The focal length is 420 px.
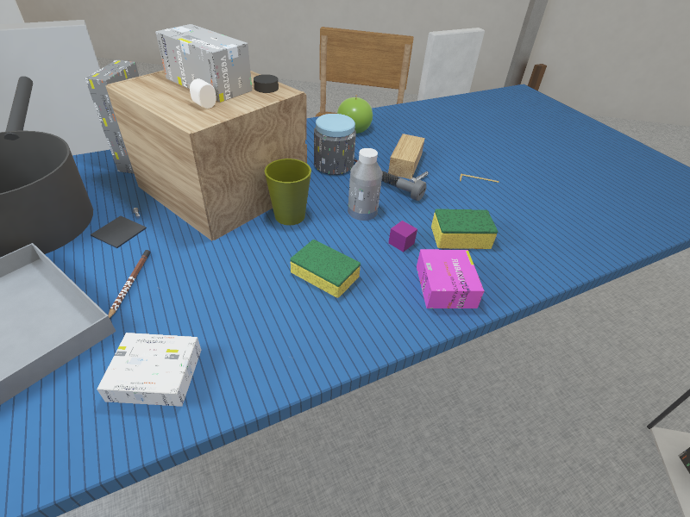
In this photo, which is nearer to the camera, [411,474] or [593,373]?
[411,474]

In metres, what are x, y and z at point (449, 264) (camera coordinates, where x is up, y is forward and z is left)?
(-0.008, 0.623, -0.155)

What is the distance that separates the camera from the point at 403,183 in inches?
31.61

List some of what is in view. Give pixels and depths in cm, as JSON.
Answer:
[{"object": "sponge", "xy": [463, 228], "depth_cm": 68.7}, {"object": "tile", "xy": [118, 232], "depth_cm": 69.1}, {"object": "box", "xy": [448, 279], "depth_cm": 59.9}]

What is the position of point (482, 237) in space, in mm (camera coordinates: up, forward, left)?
(35, 693, -226)

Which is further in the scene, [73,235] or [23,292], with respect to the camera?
[73,235]

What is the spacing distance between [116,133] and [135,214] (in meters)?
0.171

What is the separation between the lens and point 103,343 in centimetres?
53.6

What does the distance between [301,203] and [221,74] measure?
227mm

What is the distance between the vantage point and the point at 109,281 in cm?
61.5

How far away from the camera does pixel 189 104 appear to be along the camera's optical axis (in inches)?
24.88

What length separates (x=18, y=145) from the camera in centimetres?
70.5

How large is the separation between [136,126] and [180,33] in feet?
0.520

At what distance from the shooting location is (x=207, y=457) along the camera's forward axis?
132.2 cm

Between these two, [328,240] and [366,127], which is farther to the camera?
[366,127]

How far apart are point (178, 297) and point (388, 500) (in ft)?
3.301

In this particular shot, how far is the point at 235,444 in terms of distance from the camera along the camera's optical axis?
4.449 feet

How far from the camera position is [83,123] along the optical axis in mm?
2336
